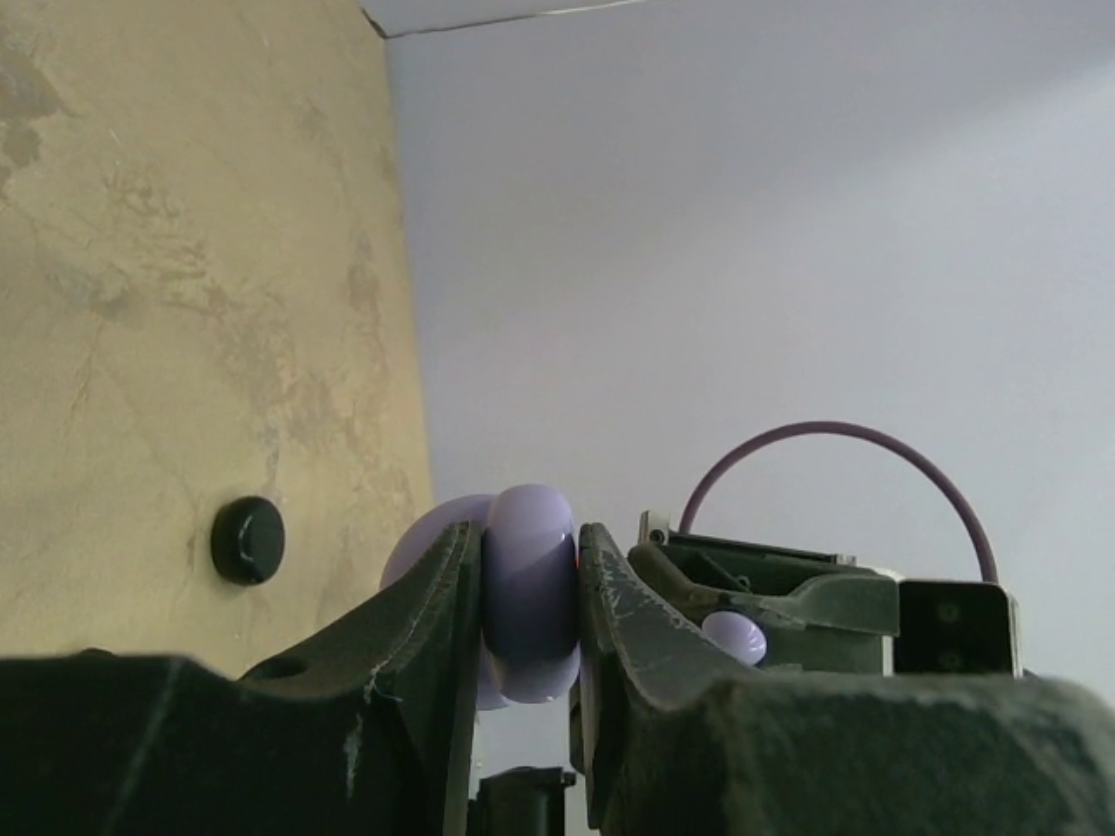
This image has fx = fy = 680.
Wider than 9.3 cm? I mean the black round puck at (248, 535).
No.
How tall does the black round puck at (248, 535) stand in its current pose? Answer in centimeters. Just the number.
1.9
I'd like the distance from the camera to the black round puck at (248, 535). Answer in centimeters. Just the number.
35.8
